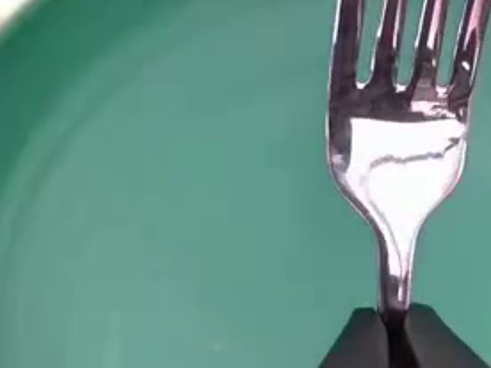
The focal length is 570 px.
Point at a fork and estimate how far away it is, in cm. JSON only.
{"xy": [397, 123], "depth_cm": 10.7}
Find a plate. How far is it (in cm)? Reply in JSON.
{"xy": [128, 274], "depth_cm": 17.8}
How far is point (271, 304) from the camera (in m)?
0.175
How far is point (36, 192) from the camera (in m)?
0.174
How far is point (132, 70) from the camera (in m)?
0.165
